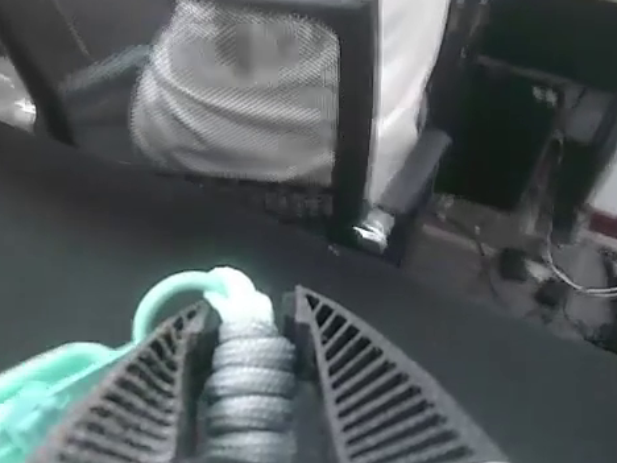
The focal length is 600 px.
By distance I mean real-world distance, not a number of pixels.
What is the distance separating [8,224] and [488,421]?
0.38 m

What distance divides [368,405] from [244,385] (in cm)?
3.0

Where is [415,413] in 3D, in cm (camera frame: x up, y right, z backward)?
(-2.8, 1.7, -9.2)

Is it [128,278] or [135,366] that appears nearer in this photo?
[135,366]

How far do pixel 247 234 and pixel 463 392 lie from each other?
0.665 ft

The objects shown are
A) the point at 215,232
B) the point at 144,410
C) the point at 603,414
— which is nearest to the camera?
the point at 144,410

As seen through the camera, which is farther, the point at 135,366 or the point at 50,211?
the point at 50,211

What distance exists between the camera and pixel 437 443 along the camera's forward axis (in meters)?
0.09

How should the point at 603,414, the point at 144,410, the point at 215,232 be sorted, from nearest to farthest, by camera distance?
1. the point at 144,410
2. the point at 603,414
3. the point at 215,232

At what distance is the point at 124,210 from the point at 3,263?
0.319 feet

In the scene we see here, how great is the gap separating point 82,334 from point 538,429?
289 millimetres

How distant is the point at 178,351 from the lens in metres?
0.11

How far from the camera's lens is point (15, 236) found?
458 mm

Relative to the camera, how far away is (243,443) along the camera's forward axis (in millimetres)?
111

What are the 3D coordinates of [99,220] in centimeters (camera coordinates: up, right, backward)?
(0.8, -16.6, -47.8)

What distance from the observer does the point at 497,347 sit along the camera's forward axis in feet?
1.32

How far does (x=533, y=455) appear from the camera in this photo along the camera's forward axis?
0.34m

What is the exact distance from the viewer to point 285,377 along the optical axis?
120 mm

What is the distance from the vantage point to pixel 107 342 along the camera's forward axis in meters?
0.39

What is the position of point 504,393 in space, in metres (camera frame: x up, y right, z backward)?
(-0.101, 0.122, -0.374)

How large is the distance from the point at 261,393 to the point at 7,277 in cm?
36.9

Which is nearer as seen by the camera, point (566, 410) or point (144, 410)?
point (144, 410)

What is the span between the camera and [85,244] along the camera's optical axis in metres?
0.46
